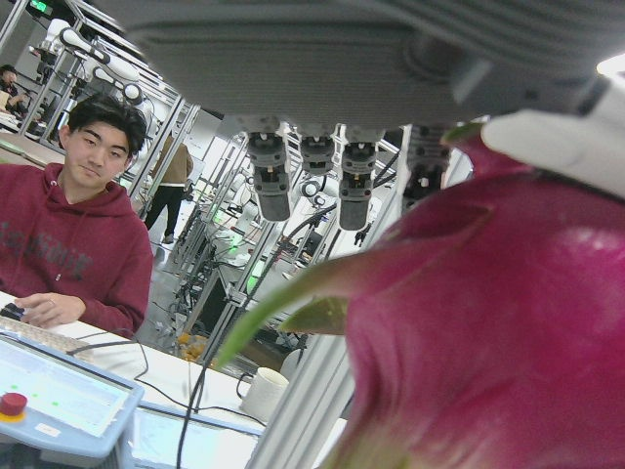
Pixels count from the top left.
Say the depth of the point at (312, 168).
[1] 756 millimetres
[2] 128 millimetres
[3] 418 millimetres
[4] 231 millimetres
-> 4
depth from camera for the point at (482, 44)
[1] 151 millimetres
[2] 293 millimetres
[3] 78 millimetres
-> 3
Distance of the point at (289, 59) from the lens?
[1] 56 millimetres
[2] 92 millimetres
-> 2
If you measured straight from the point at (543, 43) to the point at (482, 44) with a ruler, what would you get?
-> 10 millimetres.
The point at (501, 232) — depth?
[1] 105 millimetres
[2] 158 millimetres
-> 1
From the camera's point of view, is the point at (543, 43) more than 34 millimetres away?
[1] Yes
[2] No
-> 1
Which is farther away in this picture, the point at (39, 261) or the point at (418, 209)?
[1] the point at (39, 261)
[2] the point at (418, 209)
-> 1
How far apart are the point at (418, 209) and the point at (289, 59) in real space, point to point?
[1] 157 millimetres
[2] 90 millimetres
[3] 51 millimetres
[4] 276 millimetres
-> 3
